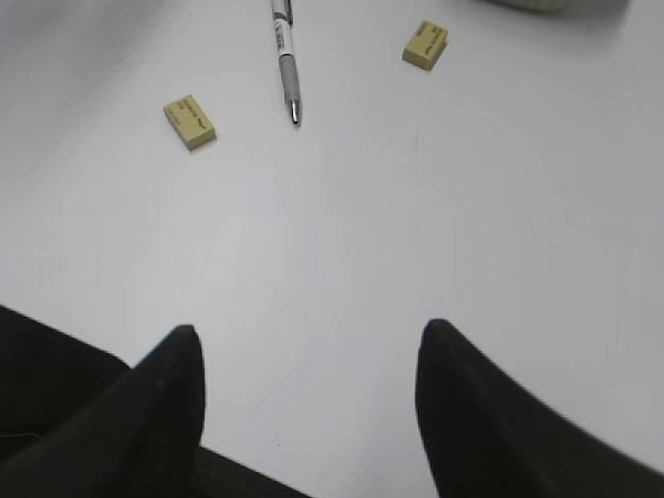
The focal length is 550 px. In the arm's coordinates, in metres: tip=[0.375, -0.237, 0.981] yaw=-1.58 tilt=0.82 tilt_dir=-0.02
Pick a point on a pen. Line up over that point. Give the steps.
Pen: at (285, 62)
Spot straight below the gripper: (306, 433)
Offset right in the image ≈ -0.011 m
Offset up in the image ≈ 0.246 m
Image right, in the arm's axes = (cos(yaw), sin(yaw)) = (cos(-1.58), sin(-1.58)) = (-0.009, -1.000)
Image up, in the arm's axes = (-sin(yaw), cos(yaw)) = (1.000, -0.009)
Move = offset right · image right + offset up · image up = -0.011 · (-0.009, -1.000) + 0.246 · (1.000, -0.009) = (0.246, 0.009) m
Target = tip + move = (0.375, -0.237) + (0.246, 0.009) = (0.621, -0.228) m
Distance to move = √(0.246² + 0.009²) = 0.246 m
Lined up already (within 0.02 m)? 0.246 ≥ 0.02, so no
